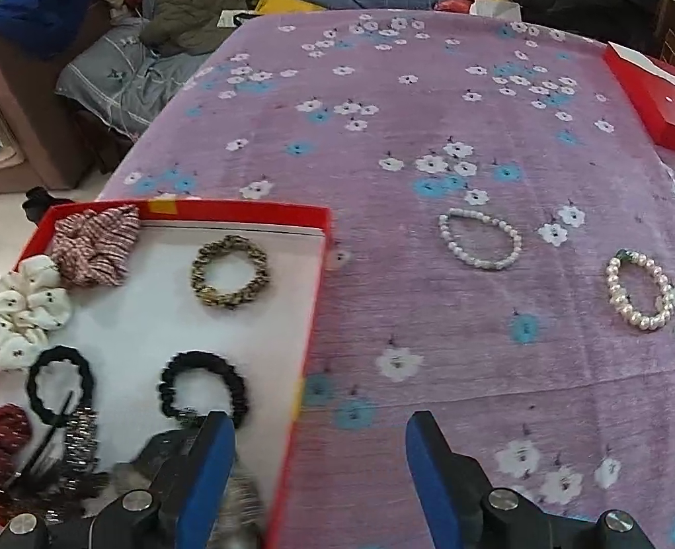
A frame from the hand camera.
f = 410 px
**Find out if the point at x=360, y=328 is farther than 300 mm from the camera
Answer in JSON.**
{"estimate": false}

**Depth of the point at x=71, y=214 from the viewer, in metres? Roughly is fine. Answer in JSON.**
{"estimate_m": 0.31}

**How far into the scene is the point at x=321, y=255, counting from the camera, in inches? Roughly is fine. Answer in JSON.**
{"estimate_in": 11}

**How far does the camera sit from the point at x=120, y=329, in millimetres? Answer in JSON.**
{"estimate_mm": 260}

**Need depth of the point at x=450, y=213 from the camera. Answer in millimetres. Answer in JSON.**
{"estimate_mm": 309}

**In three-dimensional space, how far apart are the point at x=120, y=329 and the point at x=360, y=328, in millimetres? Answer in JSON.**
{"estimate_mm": 170}

